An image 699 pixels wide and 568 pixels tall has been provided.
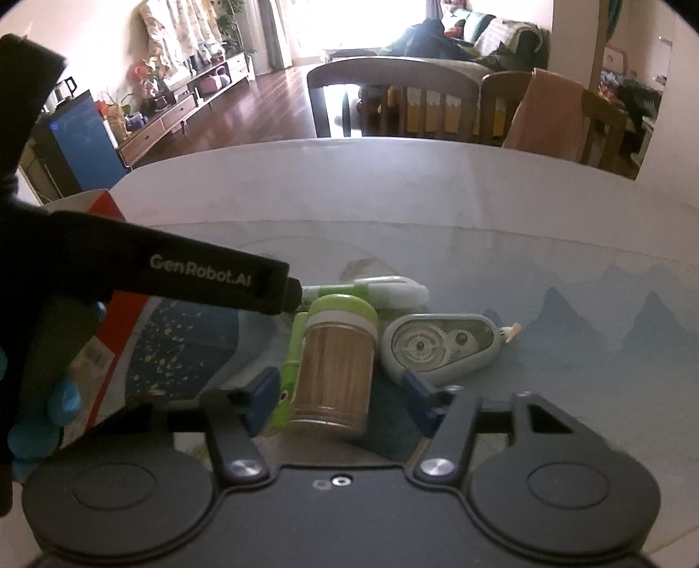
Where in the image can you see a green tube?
(291, 350)

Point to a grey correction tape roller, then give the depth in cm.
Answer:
[441,345], 20.1 cm

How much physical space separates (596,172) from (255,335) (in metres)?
0.49

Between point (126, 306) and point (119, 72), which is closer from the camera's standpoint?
point (126, 306)

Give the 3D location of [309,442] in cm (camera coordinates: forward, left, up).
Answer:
(18.6, 2.1, -8.6)

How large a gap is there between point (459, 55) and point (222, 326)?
2090mm

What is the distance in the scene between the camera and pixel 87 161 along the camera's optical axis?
149.4 centimetres

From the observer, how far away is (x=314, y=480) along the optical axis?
5.5 centimetres

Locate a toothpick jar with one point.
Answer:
[337,367]

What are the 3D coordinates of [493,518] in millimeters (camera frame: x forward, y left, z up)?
(43, -26, -38)

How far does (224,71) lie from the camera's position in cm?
281.3

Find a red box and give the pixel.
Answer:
[109, 209]

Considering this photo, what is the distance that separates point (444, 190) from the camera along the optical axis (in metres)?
0.32

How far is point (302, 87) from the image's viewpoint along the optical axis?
2879 millimetres

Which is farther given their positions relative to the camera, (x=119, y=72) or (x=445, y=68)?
(x=119, y=72)

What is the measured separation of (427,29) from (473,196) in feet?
6.22

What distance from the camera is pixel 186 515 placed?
42mm

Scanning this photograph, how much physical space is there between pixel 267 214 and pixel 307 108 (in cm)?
263.2

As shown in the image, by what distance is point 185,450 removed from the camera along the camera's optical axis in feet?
0.61

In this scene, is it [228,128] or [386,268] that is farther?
[228,128]

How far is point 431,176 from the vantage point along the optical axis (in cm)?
33.7
